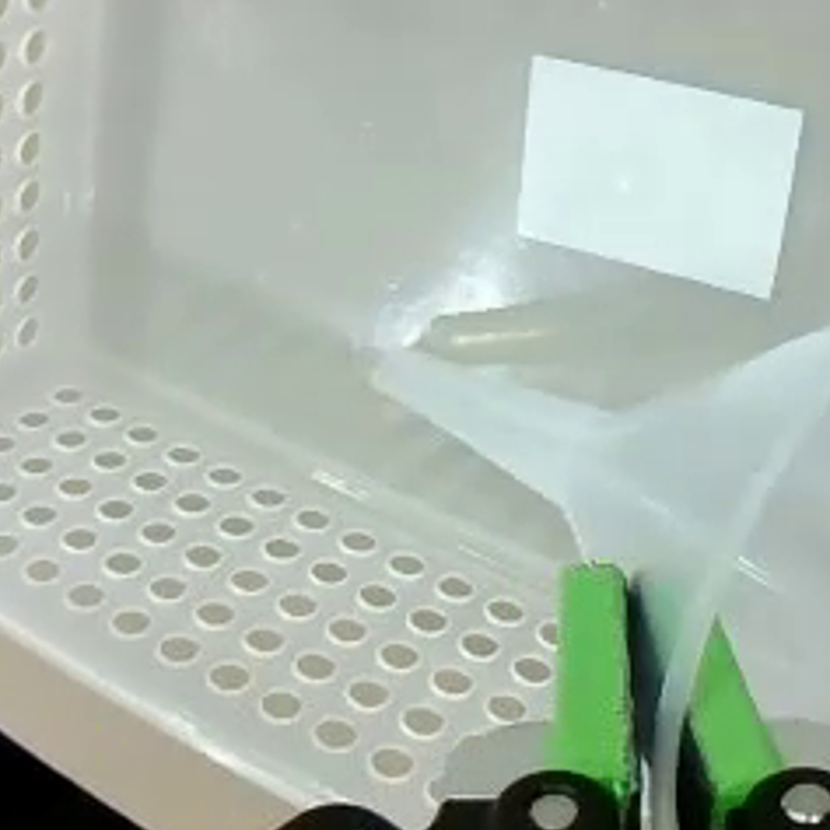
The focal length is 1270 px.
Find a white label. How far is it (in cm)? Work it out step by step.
Pixel: (663, 176)
Opposite edges: (524, 148), (788, 206)
Size in the image = √((788 - 524)² + (206 - 148)²) = 270 px
Actual size ≈ 5.0 cm
Distance = focal length × actual size / size in the image = 1270 × 5.0 / 270 = 23.5 cm
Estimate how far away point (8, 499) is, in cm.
25.8
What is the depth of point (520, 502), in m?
0.266
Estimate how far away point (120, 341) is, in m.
0.295
